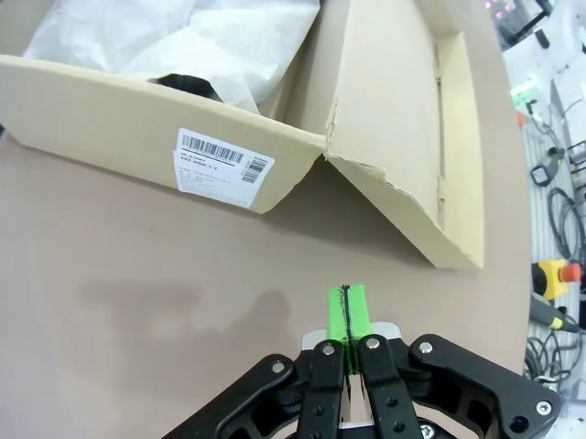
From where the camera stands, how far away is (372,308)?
0.27 m

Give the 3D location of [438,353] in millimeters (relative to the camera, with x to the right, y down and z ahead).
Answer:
(46, 41, 94)

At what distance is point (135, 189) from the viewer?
0.734 feet

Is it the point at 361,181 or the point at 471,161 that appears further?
the point at 471,161

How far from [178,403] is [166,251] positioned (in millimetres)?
109

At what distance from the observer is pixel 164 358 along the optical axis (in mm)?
205

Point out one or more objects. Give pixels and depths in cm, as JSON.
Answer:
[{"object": "barcode label", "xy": [222, 164], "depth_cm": 16.8}]

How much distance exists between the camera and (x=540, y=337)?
51.2cm

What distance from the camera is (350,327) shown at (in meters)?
0.13

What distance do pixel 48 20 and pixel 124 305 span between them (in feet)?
0.68

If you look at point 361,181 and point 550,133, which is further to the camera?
point 550,133

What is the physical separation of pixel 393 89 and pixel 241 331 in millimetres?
209

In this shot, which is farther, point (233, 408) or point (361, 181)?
point (361, 181)

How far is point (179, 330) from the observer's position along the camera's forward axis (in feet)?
0.70

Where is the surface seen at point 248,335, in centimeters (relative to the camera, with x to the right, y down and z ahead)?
(-3.4, 8.0, 23.0)

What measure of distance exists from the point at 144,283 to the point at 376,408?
0.611 feet

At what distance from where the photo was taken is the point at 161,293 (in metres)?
0.21

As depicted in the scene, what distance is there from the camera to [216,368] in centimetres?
21.6
